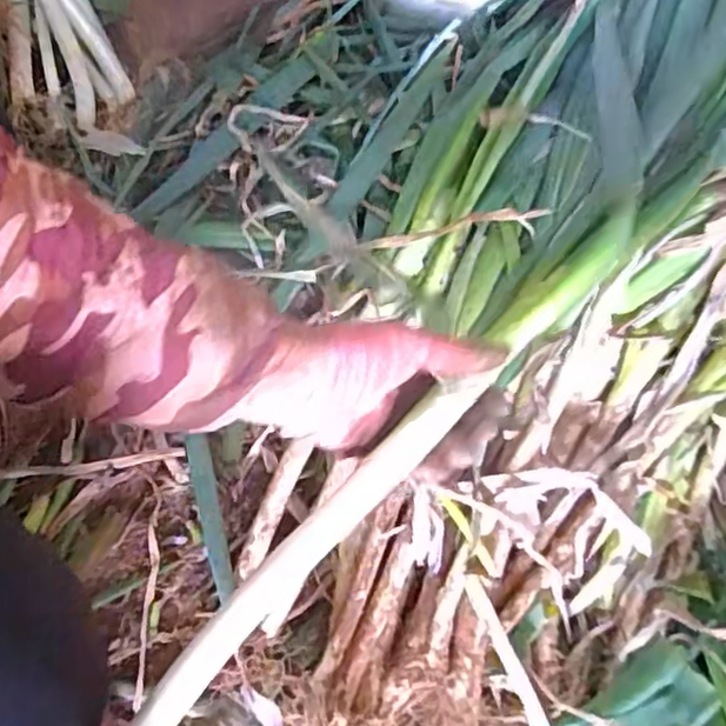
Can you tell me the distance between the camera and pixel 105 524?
2.312 ft

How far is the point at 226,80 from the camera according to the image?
849 millimetres

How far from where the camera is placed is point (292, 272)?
2.588 ft

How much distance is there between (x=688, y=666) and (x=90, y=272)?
1.651 ft

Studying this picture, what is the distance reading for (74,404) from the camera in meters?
0.392

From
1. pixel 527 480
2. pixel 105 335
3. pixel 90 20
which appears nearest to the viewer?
pixel 105 335

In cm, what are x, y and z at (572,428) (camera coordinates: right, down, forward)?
(16.6, 5.3, 69.9)

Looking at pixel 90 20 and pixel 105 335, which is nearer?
pixel 105 335

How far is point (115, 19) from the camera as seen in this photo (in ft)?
2.844

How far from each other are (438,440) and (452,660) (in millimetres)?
212

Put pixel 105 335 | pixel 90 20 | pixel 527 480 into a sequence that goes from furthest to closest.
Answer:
pixel 90 20 > pixel 527 480 > pixel 105 335

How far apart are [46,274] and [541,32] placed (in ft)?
2.169

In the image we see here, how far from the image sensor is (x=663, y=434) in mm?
683

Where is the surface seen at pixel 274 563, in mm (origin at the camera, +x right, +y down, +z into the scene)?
(-62, 124, 477)

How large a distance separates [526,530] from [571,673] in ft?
0.373

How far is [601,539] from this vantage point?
65.6cm

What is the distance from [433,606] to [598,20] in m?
0.576

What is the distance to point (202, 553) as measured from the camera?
0.712 m

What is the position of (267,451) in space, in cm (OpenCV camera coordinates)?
(-10.4, 8.5, 74.5)

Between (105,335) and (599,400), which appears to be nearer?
(105,335)

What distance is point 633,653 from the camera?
640mm

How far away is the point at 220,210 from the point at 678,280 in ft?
1.531

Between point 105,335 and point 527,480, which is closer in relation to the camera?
point 105,335
